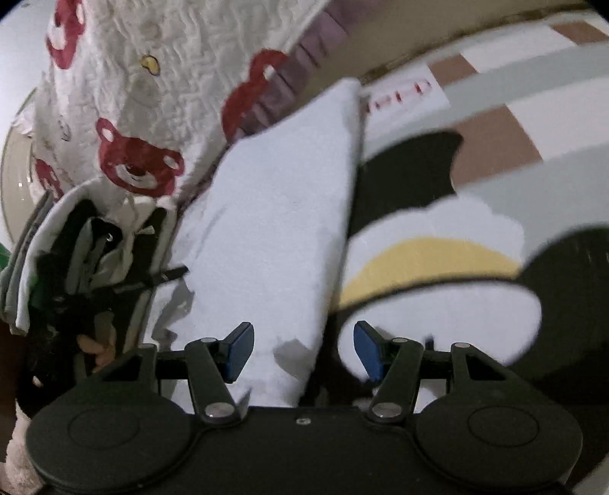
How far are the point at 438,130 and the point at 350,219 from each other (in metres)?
0.108

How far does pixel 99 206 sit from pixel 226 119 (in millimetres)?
309

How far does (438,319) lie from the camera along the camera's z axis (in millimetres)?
136

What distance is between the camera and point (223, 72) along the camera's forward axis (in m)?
0.338

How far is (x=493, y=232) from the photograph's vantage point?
13.2cm

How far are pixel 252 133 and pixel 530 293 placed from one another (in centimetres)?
45.2

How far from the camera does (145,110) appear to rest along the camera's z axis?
15.83 inches

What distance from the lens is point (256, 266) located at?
26.0 centimetres

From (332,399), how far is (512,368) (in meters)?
0.104

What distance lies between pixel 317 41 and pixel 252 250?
11.32 inches

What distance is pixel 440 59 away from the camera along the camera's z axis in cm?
23.3

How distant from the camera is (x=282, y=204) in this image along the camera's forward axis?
27.3cm

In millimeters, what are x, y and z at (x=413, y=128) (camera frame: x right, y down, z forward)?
(98, -120, 214)

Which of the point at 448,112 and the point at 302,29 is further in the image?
the point at 302,29

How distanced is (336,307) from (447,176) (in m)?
0.119

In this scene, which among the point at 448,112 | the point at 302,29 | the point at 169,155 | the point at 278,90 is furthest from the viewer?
the point at 169,155

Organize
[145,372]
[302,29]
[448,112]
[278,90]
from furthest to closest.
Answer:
[278,90]
[302,29]
[448,112]
[145,372]

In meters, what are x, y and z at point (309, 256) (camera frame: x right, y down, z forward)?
(0.005, -0.006, 0.218)

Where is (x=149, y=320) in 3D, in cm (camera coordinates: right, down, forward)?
(-27.7, 10.3, 45.3)

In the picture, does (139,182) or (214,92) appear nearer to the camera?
(214,92)

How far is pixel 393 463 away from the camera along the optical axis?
41mm

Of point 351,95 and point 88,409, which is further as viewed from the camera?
point 351,95

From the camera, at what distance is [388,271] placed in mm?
171
